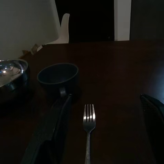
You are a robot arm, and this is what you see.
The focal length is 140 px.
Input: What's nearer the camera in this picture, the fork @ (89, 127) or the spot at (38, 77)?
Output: Of the fork @ (89, 127) and the spot at (38, 77), the one in front from the camera's view is the fork @ (89, 127).
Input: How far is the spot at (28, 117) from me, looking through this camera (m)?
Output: The spot at (28, 117) lies at roughly 0.290m from the camera.
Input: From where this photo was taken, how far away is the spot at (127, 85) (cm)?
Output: Relative to the camera, the spot at (127, 85) sits at a depth of 34.1cm.
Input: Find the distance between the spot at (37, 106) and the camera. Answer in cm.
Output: Along the camera's viewing axis, the spot at (37, 106) is 31.6cm out.
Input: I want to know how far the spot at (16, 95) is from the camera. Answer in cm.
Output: The camera sees the spot at (16, 95) at a depth of 32.0cm.
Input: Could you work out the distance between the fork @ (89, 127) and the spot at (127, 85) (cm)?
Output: In the real scene, the fork @ (89, 127) and the spot at (127, 85) are separated by 15.7cm, point to point.
